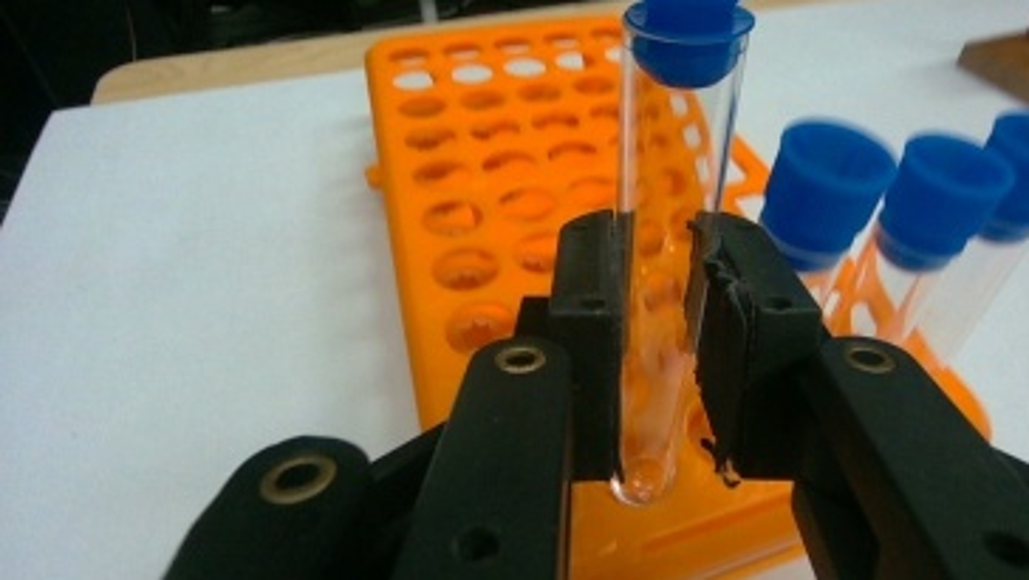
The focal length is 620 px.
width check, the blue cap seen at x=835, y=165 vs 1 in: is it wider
No.
